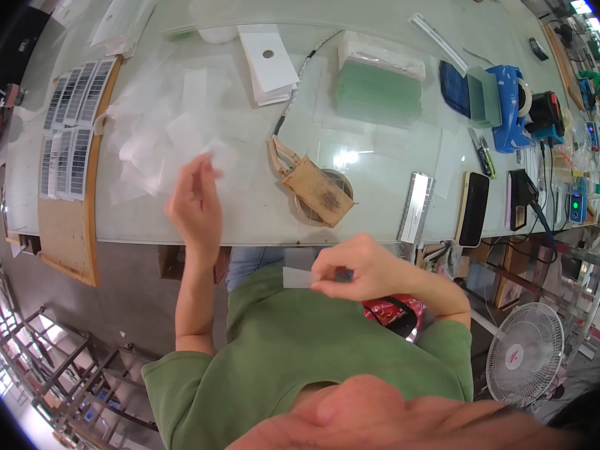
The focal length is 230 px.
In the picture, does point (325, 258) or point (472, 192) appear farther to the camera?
point (472, 192)

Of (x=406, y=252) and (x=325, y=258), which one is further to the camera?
(x=406, y=252)

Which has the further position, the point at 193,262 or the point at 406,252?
the point at 406,252

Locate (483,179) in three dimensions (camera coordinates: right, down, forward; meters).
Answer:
(0.394, -0.095, 0.371)

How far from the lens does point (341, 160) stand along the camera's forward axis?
1.185 ft

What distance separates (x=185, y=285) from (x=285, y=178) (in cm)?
21.8

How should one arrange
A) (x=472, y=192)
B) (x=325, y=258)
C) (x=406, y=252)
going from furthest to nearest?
(x=406, y=252)
(x=472, y=192)
(x=325, y=258)

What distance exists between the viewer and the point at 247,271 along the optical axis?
50.3 cm

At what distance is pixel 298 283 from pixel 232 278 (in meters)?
0.272

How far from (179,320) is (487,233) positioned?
67.3 centimetres

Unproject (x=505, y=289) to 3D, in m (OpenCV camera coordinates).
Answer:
(1.119, 0.367, 0.843)

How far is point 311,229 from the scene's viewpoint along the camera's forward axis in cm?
37.9

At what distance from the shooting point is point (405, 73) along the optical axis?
282 mm

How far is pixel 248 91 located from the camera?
32.5cm

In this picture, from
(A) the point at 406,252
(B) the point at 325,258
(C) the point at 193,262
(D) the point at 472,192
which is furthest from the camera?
(A) the point at 406,252

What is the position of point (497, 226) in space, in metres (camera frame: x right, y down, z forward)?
(0.489, 0.006, 0.414)

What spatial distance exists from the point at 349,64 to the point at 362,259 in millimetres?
290

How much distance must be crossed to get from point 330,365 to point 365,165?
1.008ft

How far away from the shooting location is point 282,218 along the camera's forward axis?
1.218 ft

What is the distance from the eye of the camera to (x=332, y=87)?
0.333m

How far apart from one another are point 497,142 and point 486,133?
0.040m

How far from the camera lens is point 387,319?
0.798m

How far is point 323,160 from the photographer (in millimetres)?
354
